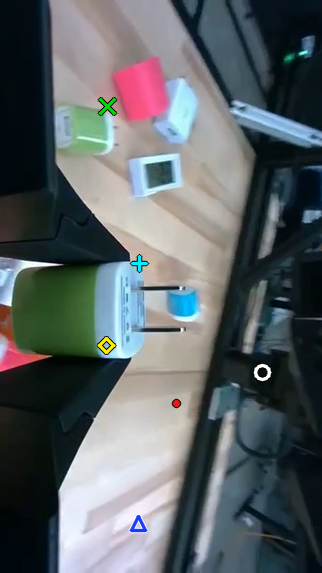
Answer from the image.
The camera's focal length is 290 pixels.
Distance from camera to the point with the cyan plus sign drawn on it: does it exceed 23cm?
yes
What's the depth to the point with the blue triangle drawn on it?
approximately 37.3cm
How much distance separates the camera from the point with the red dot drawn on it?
approximately 41.0cm
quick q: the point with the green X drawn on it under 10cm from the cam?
no
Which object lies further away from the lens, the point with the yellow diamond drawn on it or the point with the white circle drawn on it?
the point with the white circle drawn on it
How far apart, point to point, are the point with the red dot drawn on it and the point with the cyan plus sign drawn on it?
approximately 21.9cm
